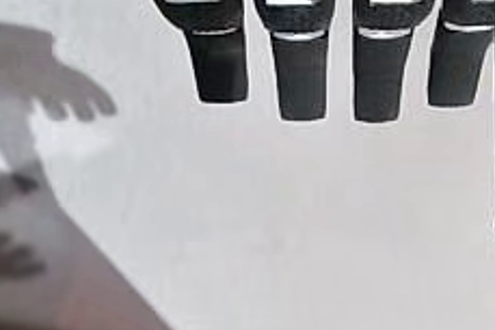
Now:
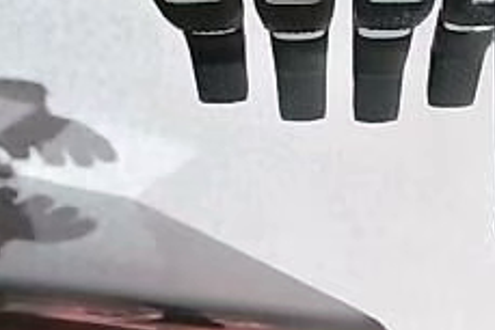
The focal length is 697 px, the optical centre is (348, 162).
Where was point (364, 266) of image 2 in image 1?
[278, 279]
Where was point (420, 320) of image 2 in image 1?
out of view
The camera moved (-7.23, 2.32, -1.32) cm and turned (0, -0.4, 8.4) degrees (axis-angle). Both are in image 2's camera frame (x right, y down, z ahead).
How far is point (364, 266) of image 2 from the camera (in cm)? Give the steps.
In image 1: (278, 279)
Lens distortion: small
Corrected for the turn = (278, 279) rotated by (0, 0.4, -8.4) degrees = (301, 288)
Disparity in x = 301 − 364 = -63 px
Pixels from centre = 301 − 348 = -47 px
Depth = (focal length × move right − pixels from centre × move ahead) / disparity = (697 × (-7.23) − (-47) × (-1.32)) / (-63) = (-5039.31 − 62.04) / (-63) = -5101.35 / (-63) = 81.0 cm
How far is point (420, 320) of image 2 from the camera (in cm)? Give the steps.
In image 1: out of view, so can't triangulate
Depth by eye ≈ 86.6 cm
